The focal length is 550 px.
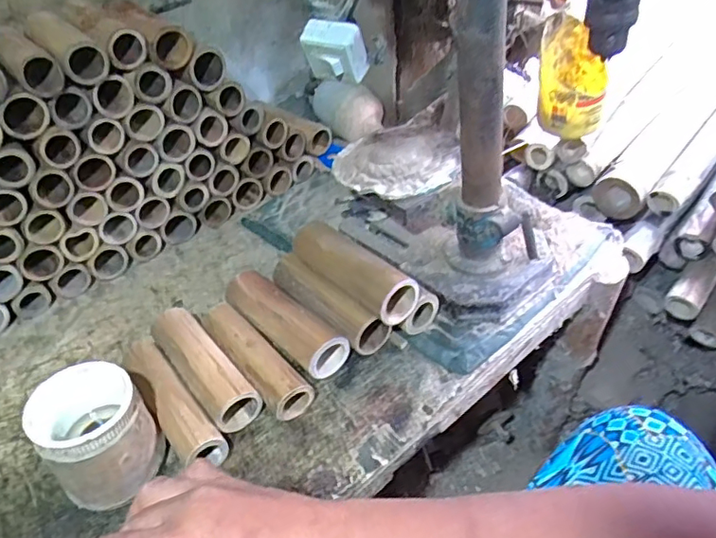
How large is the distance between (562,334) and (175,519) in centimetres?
69.6

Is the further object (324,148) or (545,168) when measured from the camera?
(324,148)

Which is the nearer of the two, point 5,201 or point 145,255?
point 5,201

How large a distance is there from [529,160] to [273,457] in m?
0.629

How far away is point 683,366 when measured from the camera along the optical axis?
1.000 metres

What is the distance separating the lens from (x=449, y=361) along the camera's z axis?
0.653 meters

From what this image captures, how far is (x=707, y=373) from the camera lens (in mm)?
969

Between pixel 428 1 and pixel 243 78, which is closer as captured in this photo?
pixel 428 1

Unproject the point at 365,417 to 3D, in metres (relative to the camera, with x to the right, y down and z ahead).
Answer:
(0.008, 0.165, 0.617)

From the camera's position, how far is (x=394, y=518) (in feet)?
0.953

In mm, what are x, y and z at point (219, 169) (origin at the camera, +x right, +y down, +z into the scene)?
(-218, -157, 870)

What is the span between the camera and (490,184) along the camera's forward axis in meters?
0.632

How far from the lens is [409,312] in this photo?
2.132 feet

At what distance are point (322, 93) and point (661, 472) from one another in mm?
797

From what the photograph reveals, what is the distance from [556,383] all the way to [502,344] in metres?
0.317

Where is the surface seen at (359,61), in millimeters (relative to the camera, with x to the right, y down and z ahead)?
(1, -172, 459)

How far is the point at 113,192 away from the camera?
0.782 m

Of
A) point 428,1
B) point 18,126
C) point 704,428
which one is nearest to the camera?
point 18,126

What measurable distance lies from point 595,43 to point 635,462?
1.312ft

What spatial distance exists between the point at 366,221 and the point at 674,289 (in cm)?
47.6

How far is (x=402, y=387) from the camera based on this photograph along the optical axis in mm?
639

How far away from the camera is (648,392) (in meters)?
1.012

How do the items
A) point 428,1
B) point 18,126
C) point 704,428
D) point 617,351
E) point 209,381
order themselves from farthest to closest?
point 704,428
point 617,351
point 428,1
point 18,126
point 209,381
